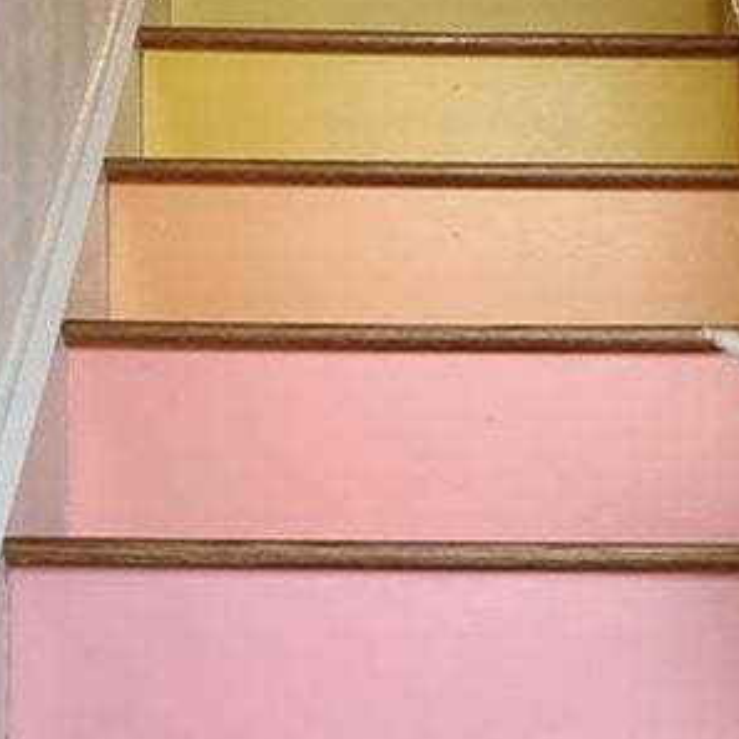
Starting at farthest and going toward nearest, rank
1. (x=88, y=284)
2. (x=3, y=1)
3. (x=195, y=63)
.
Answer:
(x=195, y=63)
(x=88, y=284)
(x=3, y=1)

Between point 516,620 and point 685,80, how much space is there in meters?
1.08

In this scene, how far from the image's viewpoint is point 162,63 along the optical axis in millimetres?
2378

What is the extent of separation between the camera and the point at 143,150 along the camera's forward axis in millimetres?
2368

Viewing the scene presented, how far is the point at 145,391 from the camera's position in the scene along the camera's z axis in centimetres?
182

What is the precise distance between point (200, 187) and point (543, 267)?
16.1 inches

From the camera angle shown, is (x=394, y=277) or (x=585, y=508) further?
(x=394, y=277)

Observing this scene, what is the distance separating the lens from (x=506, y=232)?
213cm

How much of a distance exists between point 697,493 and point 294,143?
0.83 m

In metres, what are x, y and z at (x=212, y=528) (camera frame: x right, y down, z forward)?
(-0.16, 0.16, 1.79)

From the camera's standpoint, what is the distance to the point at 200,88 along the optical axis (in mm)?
2377

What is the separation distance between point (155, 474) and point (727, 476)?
0.57 metres

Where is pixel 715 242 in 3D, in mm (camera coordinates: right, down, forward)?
(404, -148, 2122)

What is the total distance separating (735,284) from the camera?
2.11 metres

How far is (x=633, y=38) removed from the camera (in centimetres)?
238

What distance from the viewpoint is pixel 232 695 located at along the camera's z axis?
1.51m

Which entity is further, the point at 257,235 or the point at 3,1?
the point at 257,235

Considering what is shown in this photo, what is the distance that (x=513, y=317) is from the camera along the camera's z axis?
6.97 feet

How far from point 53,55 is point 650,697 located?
2.92ft

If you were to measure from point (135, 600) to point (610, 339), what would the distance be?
574mm

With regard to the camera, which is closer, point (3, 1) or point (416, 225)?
point (3, 1)

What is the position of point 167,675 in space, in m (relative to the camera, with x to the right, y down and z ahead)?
(-0.17, 0.26, 1.51)

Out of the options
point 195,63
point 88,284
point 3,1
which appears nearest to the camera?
point 3,1
